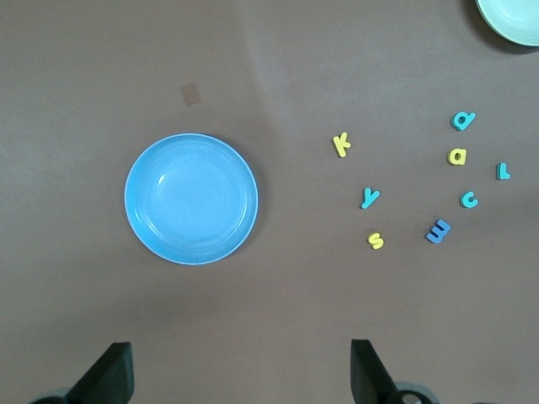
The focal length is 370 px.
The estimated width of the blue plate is 8 in.
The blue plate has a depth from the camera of 22 in.
